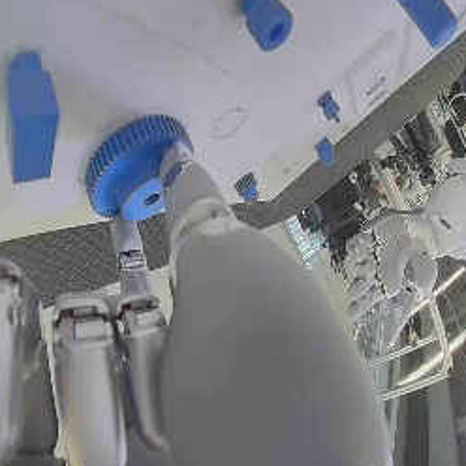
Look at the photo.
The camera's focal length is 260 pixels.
Pulled directly away from the camera, would the blue block at <32, 109> lead the way ahead of the blue toothed gear?
no

A person stands in front of the camera, facing it. Which of their hands, right or left, is farther from the blue toothed gear?
left

Hit the blue toothed gear from its left side, as seen in the image: would it move toward the picture's middle?
yes

Before grasping, the arm should get the blue block at <32, 109> into the image centre. Should the camera yaw right or left?
left

